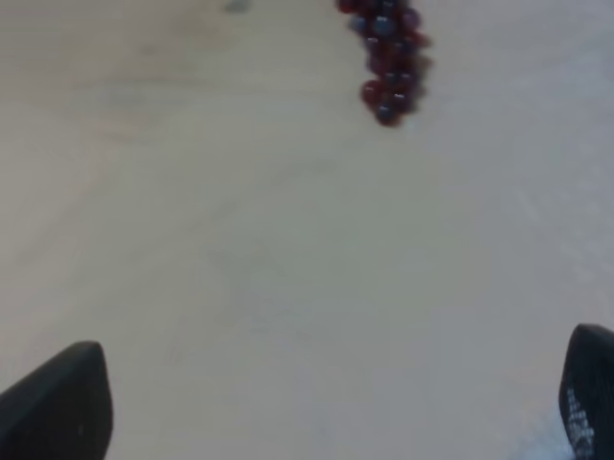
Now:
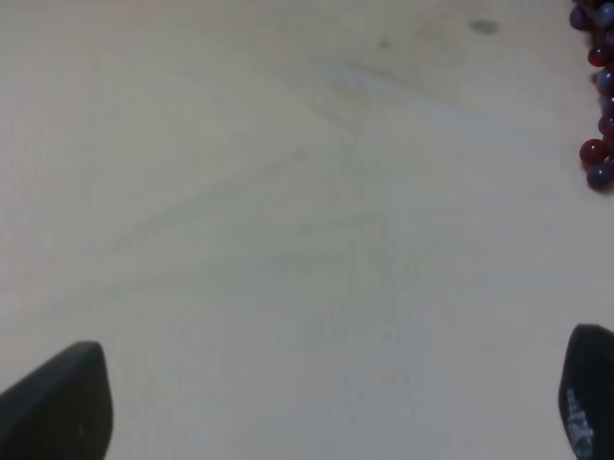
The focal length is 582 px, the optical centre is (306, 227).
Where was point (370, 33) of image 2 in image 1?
[130, 42]
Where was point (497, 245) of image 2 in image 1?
[318, 206]
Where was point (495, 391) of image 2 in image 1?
[360, 339]
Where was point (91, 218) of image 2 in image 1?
out of view
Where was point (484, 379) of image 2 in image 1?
[348, 333]
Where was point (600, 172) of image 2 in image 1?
[382, 108]
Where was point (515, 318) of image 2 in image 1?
[356, 266]
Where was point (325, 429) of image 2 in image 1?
[218, 447]
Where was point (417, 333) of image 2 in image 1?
[275, 317]
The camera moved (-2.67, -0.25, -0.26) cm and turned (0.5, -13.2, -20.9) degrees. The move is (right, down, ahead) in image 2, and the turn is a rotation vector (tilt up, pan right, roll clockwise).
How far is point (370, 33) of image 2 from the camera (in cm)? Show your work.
In image 1: (130, 42)
Lens distortion: small
With the camera's turn undone = (130, 42) rotated by (-0.5, 13.2, 20.9) degrees = (340, 27)
Shift in x = 340 - 370 = -30 px
Pixels from centre = 340 - 306 = 34 px
Depth = (focal length · move right - pixels from centre · move ahead) / shift = (582 · (-2.67) - 34 · (-0.26)) / (-30) = (-1553.94 - (-8.84)) / (-30) = -1545.1 / (-30) = 51.5 cm
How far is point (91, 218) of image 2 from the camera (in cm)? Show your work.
In image 1: out of view, so can't triangulate
Estimated depth ≈ 41.5 cm
